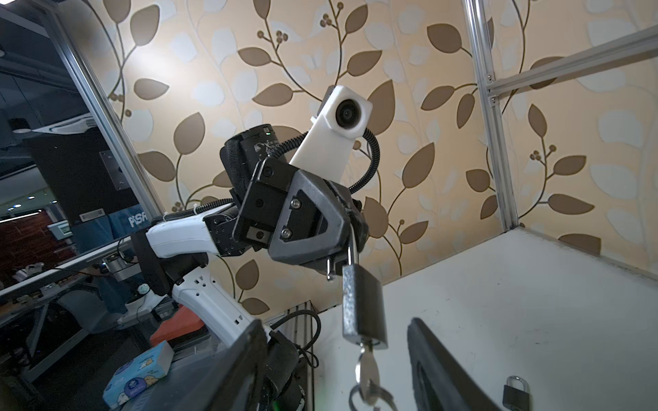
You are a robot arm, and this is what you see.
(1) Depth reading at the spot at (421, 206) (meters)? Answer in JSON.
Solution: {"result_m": 0.764}
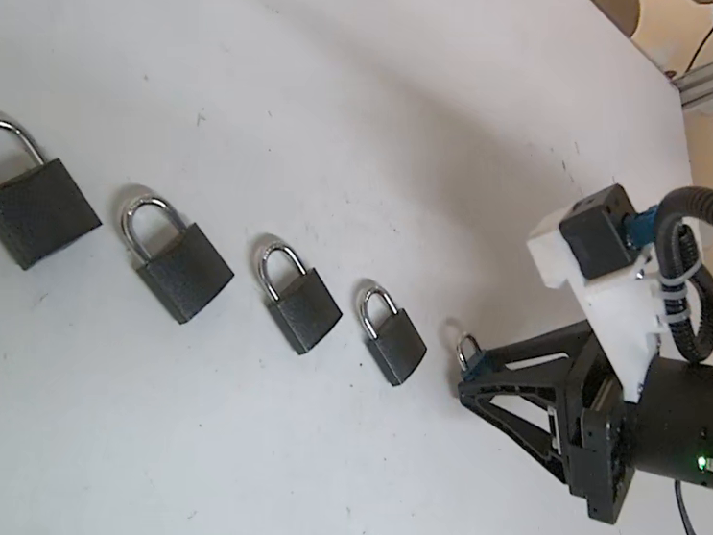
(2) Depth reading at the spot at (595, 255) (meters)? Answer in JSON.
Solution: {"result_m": 0.288}
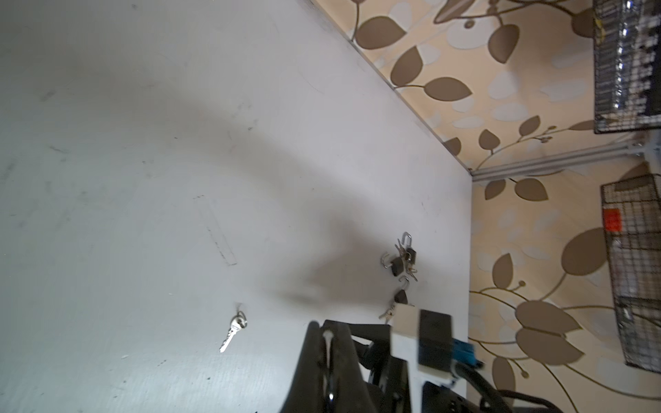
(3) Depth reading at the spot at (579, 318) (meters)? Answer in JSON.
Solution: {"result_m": 0.603}
